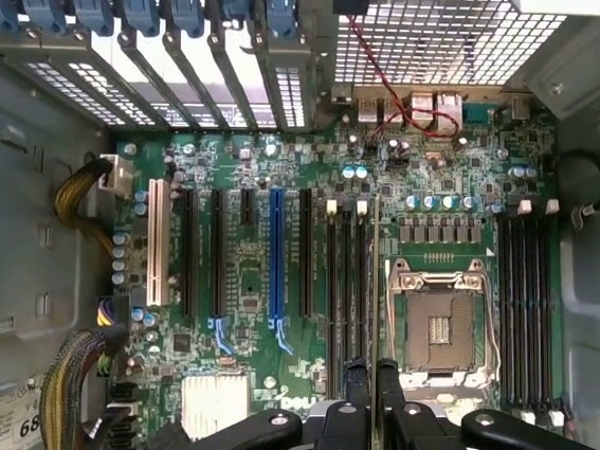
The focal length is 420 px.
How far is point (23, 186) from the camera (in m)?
0.21
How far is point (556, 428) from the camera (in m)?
0.29
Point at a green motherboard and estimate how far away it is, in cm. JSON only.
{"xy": [434, 185], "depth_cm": 30.2}
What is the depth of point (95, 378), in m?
0.28
